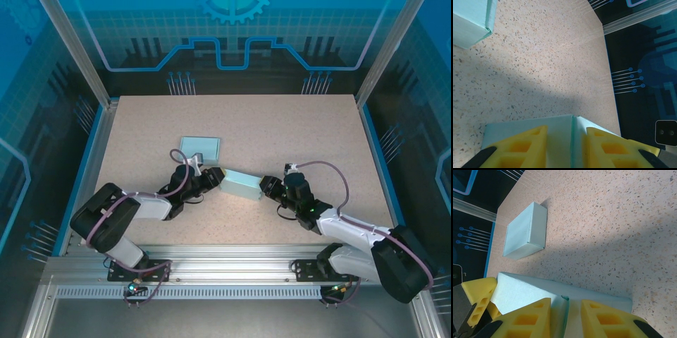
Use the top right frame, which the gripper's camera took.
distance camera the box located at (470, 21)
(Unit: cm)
10.2
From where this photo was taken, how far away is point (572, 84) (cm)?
31.5
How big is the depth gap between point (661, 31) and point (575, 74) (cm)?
29.6
